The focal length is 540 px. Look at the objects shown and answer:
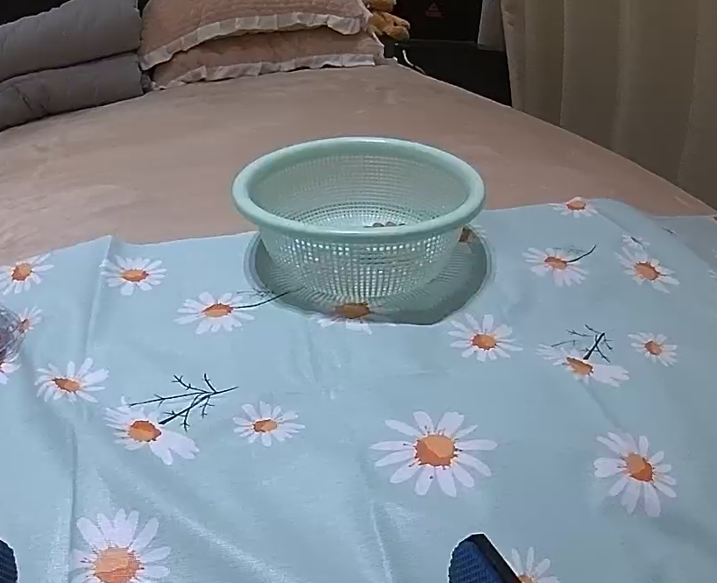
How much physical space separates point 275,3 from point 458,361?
4.423 ft

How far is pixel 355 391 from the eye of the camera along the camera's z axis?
33.9 centimetres

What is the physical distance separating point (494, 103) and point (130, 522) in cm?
113.7

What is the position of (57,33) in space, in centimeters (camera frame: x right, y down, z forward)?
(-73.2, -72.8, 115.9)

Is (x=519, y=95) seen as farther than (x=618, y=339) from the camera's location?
Yes

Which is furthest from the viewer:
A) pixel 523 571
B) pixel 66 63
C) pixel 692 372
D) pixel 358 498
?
pixel 66 63

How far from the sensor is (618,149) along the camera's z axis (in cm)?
143.7

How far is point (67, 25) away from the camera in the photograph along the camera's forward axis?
1168mm

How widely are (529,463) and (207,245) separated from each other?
347mm

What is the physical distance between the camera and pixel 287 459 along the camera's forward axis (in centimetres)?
28.6

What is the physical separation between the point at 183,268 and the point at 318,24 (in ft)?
3.992

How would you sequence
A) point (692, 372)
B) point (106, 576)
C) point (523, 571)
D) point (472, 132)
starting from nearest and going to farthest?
point (106, 576) < point (523, 571) < point (692, 372) < point (472, 132)

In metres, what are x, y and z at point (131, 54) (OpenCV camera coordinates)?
(-0.581, -0.687, 1.312)

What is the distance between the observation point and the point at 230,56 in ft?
4.641

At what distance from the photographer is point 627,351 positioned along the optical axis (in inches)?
14.91

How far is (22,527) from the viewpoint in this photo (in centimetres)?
22.6

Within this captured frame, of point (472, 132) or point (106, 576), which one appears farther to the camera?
point (472, 132)

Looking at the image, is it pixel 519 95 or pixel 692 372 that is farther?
pixel 519 95

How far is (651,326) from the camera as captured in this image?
1.335ft

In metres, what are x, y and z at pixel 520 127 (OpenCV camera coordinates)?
(0.310, -0.309, 0.950)

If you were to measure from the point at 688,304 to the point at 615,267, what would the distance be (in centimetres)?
8.0

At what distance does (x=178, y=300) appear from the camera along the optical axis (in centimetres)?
41.8

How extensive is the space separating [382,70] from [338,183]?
1.018m
